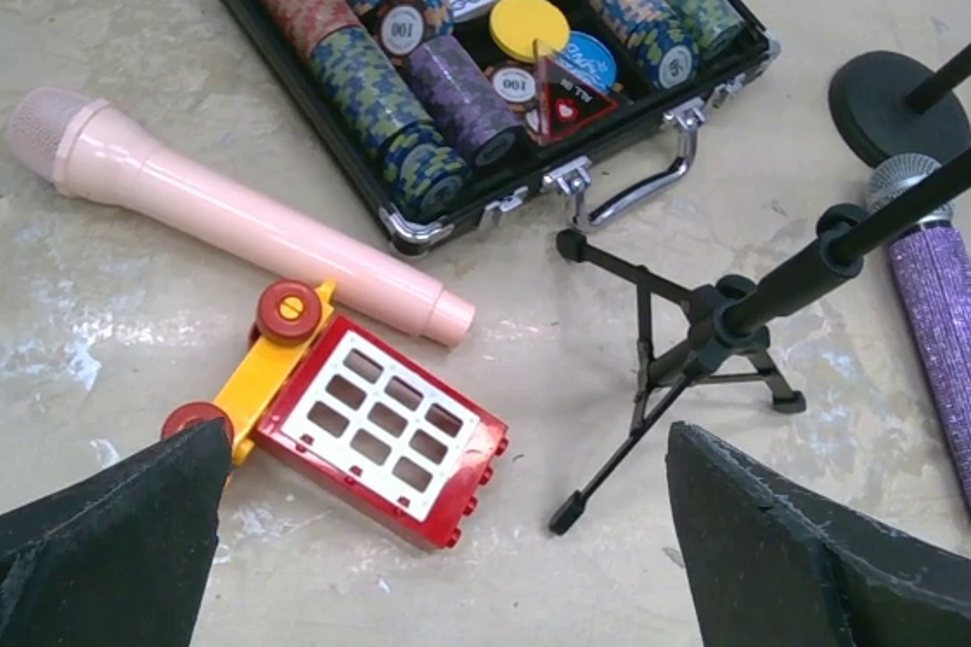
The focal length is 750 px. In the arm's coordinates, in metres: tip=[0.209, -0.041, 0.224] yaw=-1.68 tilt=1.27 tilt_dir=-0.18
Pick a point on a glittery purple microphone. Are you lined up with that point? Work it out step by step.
Glittery purple microphone: pixel (963, 367)
Where the gripper would land, going straight down: (356, 553)
Gap right in the image ≈ 0.339 m
Gap up in the image ≈ 0.110 m
Image right, in the arm's axes = (cos(yaw), sin(yaw)) = (cos(-1.68), sin(-1.68)) = (-0.109, -0.994)
Image up, in the arm's axes = (-sin(yaw), cos(yaw)) = (0.994, -0.109)
Move = gap right × image right + gap up × image up = 0.339 × (-0.109, -0.994) + 0.110 × (0.994, -0.109) = (0.072, -0.349) m
Target = tip + move = (0.209, -0.041) + (0.072, -0.349) = (0.281, -0.390) m
Distance to move = √(0.072² + (-0.349)²) = 0.356 m
Lined up (within 0.02 m)? 0.356 ≥ 0.02, so no
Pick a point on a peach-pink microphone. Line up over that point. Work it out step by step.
Peach-pink microphone: pixel (236, 220)
Where the gripper would land, going straight down: (356, 553)
Gap right in the image ≈ -0.070 m
Gap up in the image ≈ 0.146 m
Image right, in the arm's axes = (cos(yaw), sin(yaw)) = (cos(-1.68), sin(-1.68)) = (-0.109, -0.994)
Image up, in the arm's axes = (-sin(yaw), cos(yaw)) = (0.994, -0.109)
Move = gap right × image right + gap up × image up = -0.070 × (-0.109, -0.994) + 0.146 × (0.994, -0.109) = (0.153, 0.054) m
Target = tip + move = (0.209, -0.041) + (0.153, 0.054) = (0.362, 0.013) m
Distance to move = √(0.153² + 0.054²) = 0.162 m
Lined up already (within 0.02 m)? 0.162 ≥ 0.02, so no
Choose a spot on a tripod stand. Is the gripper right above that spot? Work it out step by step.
Tripod stand: pixel (712, 341)
Where the gripper would land, going straight down: (356, 553)
Gap right in the image ≈ 0.139 m
Gap up in the image ≈ 0.083 m
Image right, in the arm's axes = (cos(yaw), sin(yaw)) = (cos(-1.68), sin(-1.68)) = (-0.109, -0.994)
Image up, in the arm's axes = (-sin(yaw), cos(yaw)) = (0.994, -0.109)
Move = gap right × image right + gap up × image up = 0.139 × (-0.109, -0.994) + 0.083 × (0.994, -0.109) = (0.067, -0.147) m
Target = tip + move = (0.209, -0.041) + (0.067, -0.147) = (0.276, -0.188) m
Distance to move = √(0.067² + (-0.147)²) = 0.162 m
Lined up (within 0.02 m)? 0.162 ≥ 0.02, so no
